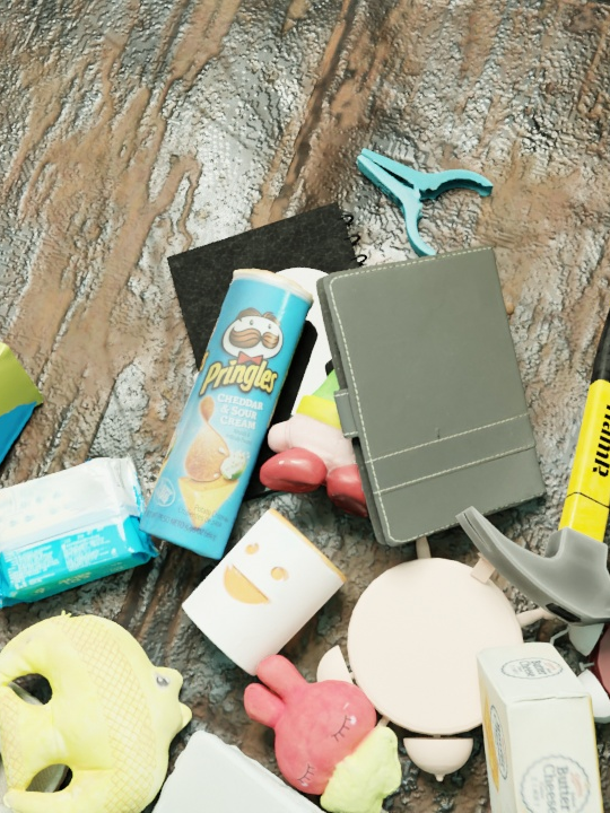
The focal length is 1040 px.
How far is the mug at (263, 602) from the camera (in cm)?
81.5
